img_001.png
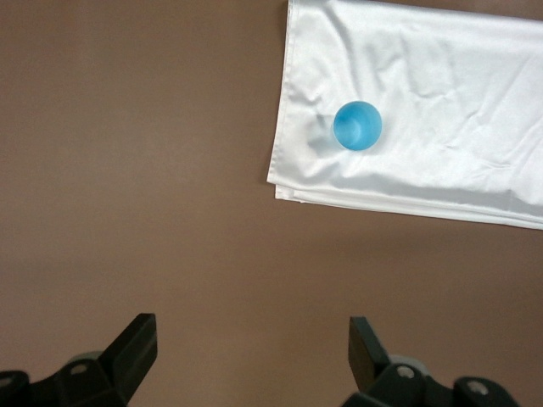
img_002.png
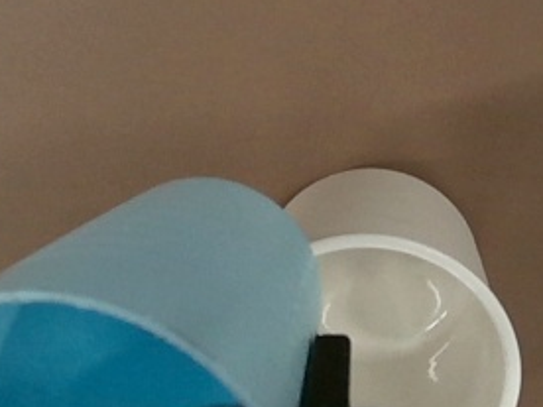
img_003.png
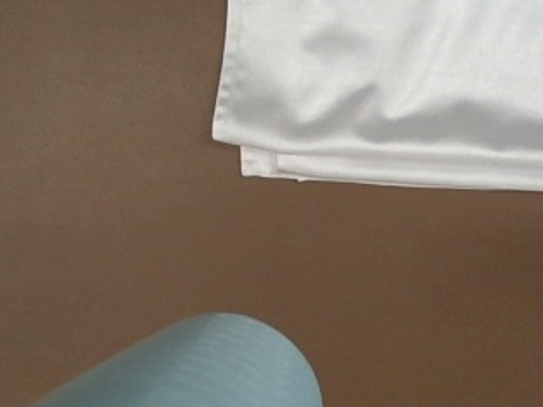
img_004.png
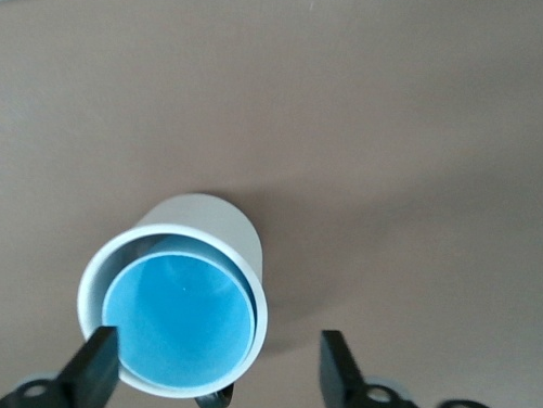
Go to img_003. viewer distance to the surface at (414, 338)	20.9 in
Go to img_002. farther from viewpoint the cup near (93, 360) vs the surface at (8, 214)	the surface at (8, 214)
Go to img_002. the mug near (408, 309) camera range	12.2 in
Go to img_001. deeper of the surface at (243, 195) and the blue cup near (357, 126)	the surface at (243, 195)
